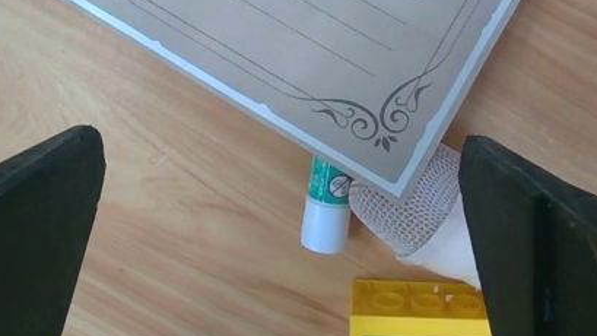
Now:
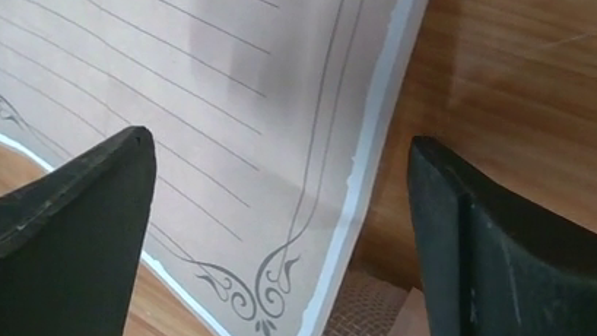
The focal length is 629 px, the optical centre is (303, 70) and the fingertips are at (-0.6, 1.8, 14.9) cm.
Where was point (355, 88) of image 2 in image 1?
out of view
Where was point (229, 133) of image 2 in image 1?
out of view
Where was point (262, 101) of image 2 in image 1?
out of view
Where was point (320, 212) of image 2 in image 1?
[455, 52]
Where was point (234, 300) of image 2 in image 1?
[354, 125]
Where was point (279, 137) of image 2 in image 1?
[437, 0]
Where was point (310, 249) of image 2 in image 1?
[442, 77]
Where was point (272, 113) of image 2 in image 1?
out of view
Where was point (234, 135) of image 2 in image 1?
out of view
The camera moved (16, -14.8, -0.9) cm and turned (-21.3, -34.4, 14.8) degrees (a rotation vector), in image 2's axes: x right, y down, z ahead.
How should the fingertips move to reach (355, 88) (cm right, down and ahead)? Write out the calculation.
Match in image 1: out of view, so can't triangulate
Depth: about 13.9 cm
Right of the camera = (x - centre x) * depth / focal length = (355 - 303) * 13.9 / 629 = 1.1 cm
Down from the camera = (y - centre y) * depth / focal length = (88 - 70) * 13.9 / 629 = 0.4 cm
Offset = (right, down, depth) - fingertips = (1.1, 0.4, 13.9) - (-0.6, 1.8, 14.9) = (1.7, -1.4, -1.0) cm
Between the fingers? maybe
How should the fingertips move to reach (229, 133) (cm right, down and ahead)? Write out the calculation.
Match in image 1: out of view, so can't triangulate
Depth: about 16.9 cm
Right of the camera = (x - centre x) * depth / focal length = (229 - 303) * 16.9 / 629 = -2.0 cm
Down from the camera = (y - centre y) * depth / focal length = (133 - 70) * 16.9 / 629 = 1.7 cm
Offset = (right, down, depth) - fingertips = (-2.0, 1.7, 16.9) - (-0.6, 1.8, 14.9) = (-1.4, -0.1, 2.0) cm
Between the fingers? maybe
